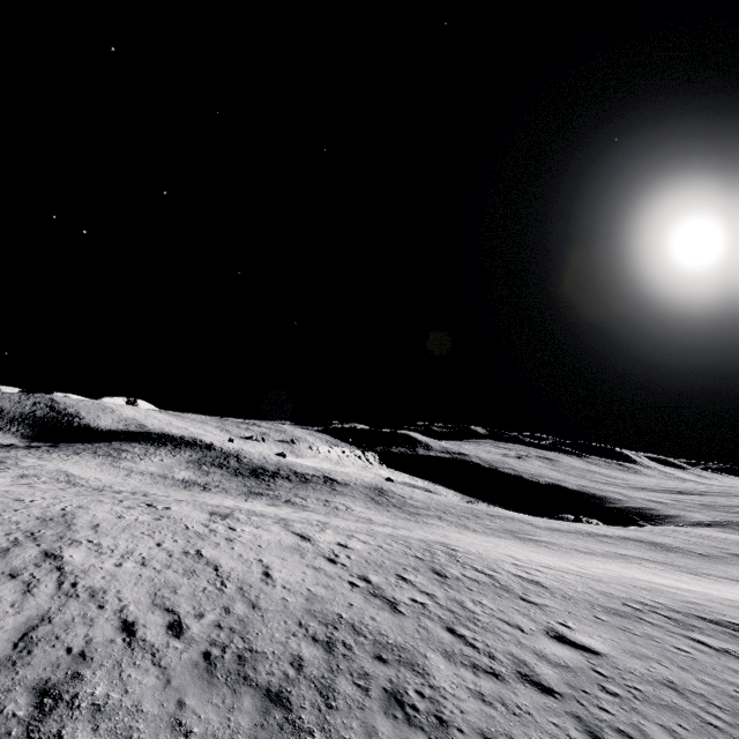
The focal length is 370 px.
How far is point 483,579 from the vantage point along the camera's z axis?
52.0ft

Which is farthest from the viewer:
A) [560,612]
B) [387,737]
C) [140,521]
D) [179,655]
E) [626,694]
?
[140,521]

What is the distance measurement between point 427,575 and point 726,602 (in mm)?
17448

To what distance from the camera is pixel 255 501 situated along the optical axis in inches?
1636

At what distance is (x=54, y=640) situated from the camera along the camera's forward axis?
7910mm

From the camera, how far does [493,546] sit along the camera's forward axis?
3017 cm

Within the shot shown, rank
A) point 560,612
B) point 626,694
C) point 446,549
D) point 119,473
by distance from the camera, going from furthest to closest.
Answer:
point 119,473
point 446,549
point 560,612
point 626,694

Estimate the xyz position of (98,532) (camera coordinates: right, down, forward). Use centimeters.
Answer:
(-1038, 626, 1416)

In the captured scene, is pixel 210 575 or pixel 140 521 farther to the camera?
pixel 140 521

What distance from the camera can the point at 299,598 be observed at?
1125 cm

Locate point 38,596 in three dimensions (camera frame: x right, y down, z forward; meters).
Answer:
(-8.34, 5.72, 9.31)

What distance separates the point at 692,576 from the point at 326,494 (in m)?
40.7

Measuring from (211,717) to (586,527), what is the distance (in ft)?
208

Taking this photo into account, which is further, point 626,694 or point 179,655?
point 626,694

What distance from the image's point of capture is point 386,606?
38.2ft

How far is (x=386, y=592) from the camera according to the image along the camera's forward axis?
12.7 m

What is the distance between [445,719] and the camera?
7.36 m

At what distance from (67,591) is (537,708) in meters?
11.8

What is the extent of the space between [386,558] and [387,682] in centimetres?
861

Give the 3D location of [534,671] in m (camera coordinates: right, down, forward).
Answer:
(4.18, 7.67, 9.38)

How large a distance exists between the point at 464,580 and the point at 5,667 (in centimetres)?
1401

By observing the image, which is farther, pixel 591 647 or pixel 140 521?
pixel 140 521

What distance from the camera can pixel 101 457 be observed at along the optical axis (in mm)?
57594
